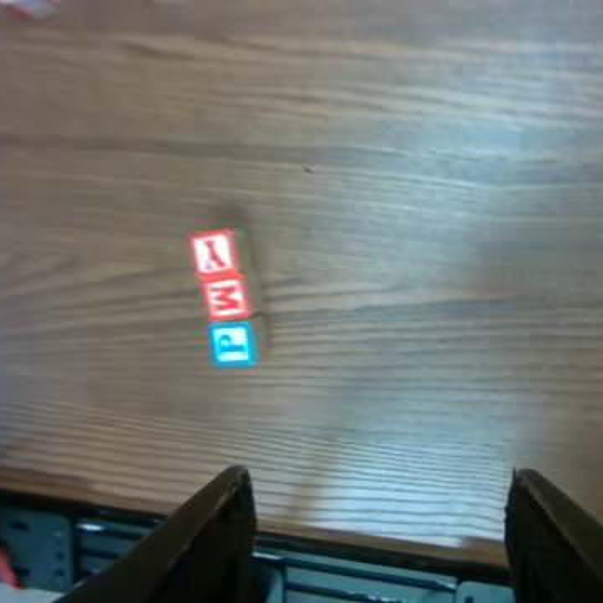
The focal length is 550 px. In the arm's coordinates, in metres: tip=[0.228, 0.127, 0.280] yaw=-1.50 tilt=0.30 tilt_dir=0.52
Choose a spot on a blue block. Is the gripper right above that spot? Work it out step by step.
Blue block: pixel (231, 334)
Where the gripper would land: (434, 284)
Offset right in the picture ≈ -0.138 m
Offset up in the picture ≈ -0.035 m
Picture right, in the arm's axes = (cos(yaw), sin(yaw)) = (cos(-1.50), sin(-1.50)) = (0.071, -0.997)
Picture up, in the arm's axes = (-sin(yaw), cos(yaw)) = (0.997, 0.071)
Move = offset right × picture right + offset up × picture up = -0.138 × (0.071, -0.997) + (-0.035) × (0.997, 0.071) = (-0.045, 0.135) m
Goal = tip + move = (0.228, 0.127) + (-0.045, 0.135) = (0.183, 0.262) m
Length of the move = √((-0.045)² + 0.135²) = 0.142 m
Lined up (within 0.02 m)? 0.142 ≥ 0.02, so no
